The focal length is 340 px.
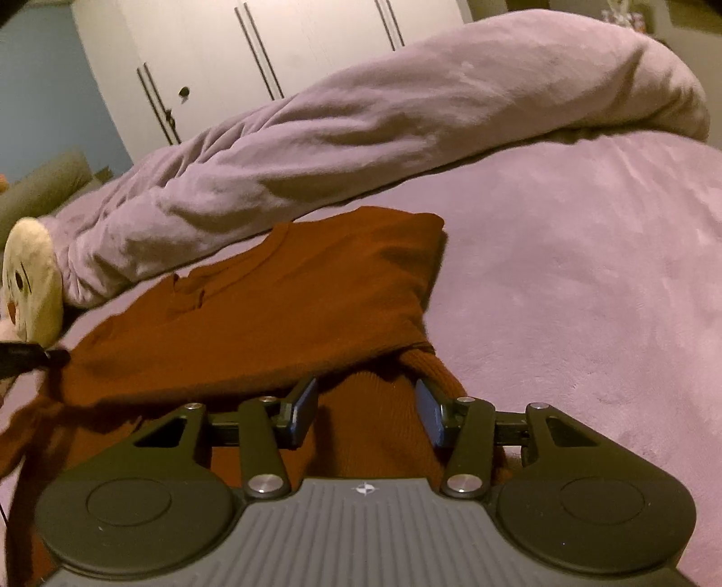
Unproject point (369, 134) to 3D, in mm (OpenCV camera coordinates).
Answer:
(5, -207, 371)

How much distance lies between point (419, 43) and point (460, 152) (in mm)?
174

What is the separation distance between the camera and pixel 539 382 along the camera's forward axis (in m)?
0.14

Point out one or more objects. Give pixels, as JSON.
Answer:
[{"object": "ribbed hem", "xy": [383, 416]}]

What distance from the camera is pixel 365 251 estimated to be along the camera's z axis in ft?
0.80

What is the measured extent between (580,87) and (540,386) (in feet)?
1.33

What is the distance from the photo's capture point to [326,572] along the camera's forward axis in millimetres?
36

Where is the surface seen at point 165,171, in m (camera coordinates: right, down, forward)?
(-0.402, -0.270, 0.551)

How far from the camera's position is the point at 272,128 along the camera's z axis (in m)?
0.43

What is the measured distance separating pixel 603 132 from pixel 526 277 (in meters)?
0.34

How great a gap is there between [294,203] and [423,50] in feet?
0.87

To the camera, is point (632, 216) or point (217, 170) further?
point (217, 170)

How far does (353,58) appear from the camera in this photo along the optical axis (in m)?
1.61

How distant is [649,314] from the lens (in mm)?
138

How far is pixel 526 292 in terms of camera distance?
192 mm

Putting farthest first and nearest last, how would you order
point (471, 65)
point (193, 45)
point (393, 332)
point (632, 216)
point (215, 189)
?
point (193, 45) > point (215, 189) > point (471, 65) > point (632, 216) > point (393, 332)

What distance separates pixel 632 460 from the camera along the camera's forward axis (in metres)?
0.05

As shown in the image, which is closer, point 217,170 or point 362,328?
point 362,328
